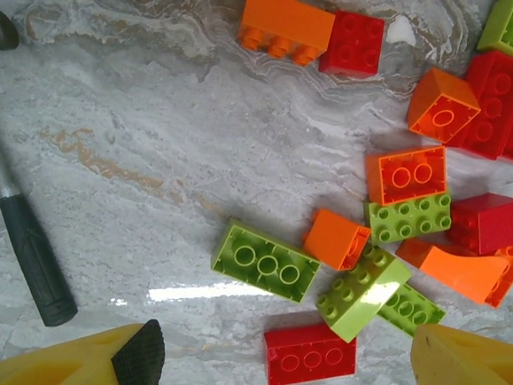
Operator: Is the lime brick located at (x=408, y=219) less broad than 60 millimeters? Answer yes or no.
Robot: Yes.
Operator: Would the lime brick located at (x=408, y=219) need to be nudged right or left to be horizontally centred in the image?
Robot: Left.
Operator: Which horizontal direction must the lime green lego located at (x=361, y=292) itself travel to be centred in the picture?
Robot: Left.
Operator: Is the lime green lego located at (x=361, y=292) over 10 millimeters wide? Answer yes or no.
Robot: Yes.
